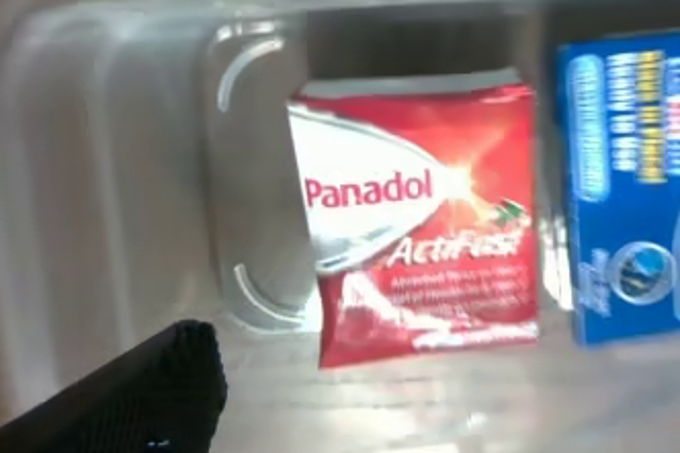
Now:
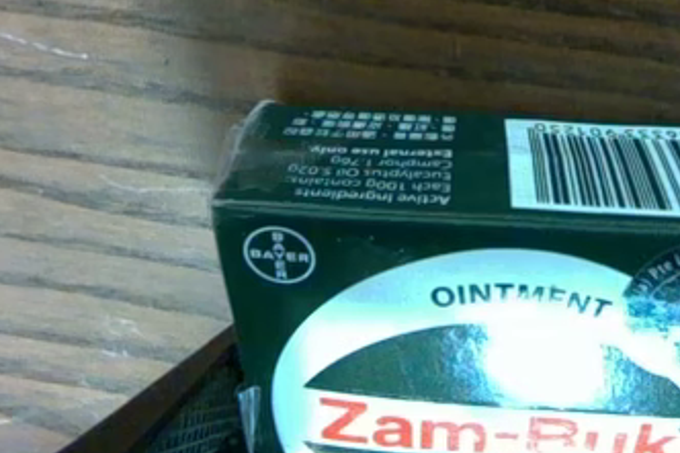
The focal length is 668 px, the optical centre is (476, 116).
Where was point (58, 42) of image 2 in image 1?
out of view
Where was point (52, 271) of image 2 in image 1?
out of view
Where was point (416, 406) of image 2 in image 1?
out of view
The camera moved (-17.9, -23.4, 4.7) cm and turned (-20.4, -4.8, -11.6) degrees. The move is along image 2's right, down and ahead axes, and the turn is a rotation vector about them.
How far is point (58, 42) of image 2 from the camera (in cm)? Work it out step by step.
In image 1: out of view, so can't triangulate
Estimated depth ≈ 8.8 cm
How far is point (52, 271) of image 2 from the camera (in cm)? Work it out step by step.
In image 1: out of view, so can't triangulate
Estimated depth ≈ 10.8 cm
